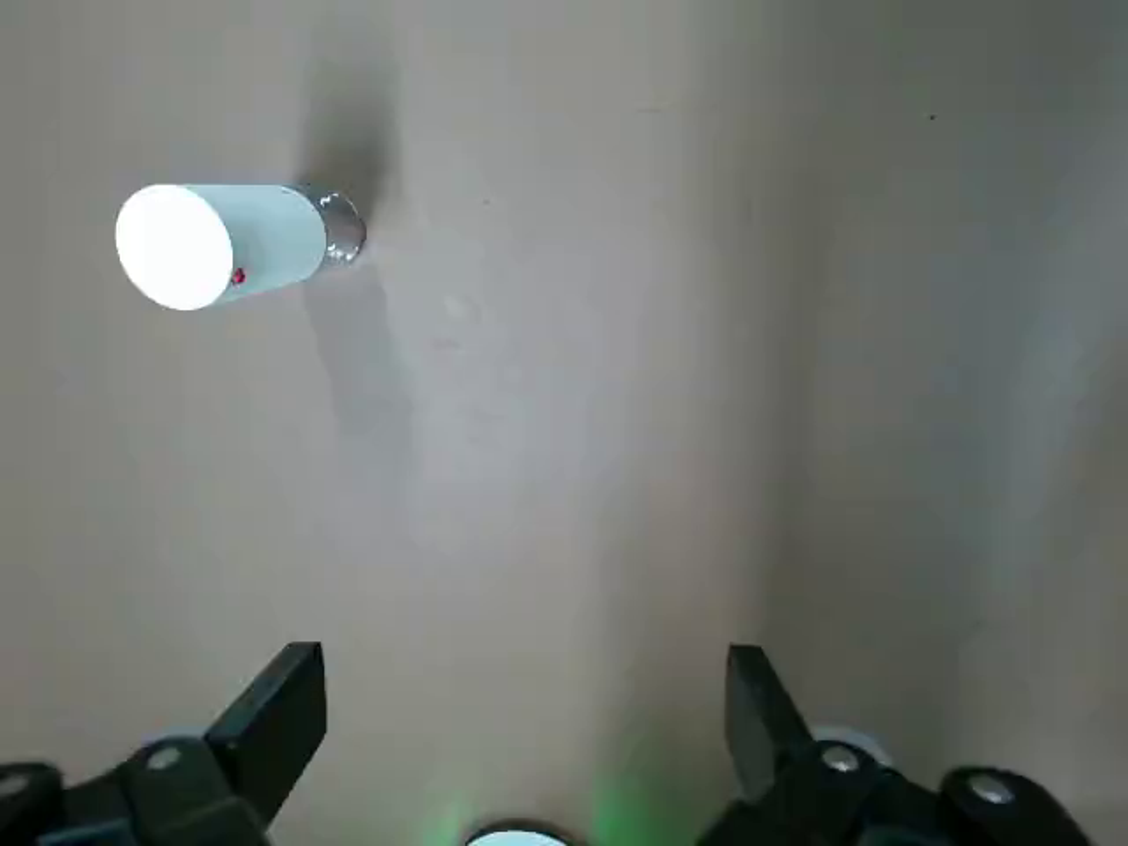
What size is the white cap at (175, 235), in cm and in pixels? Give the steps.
True size ≈ 5.9 cm
Opposite edges: (175, 185), (175, 309)
Apparent size = 309 − 185 = 124 px
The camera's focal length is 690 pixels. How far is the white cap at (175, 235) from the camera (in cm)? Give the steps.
Depth = focal length × true size ÷ apparent size = 690 × 5.9 ÷ 124 = 32.8 cm
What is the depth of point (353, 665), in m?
0.624
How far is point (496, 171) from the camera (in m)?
0.476
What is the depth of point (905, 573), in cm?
55.1
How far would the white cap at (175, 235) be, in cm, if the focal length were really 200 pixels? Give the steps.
Depth = focal length × true size ÷ apparent size = 200 × 5.9 ÷ 124 = 9.5 cm
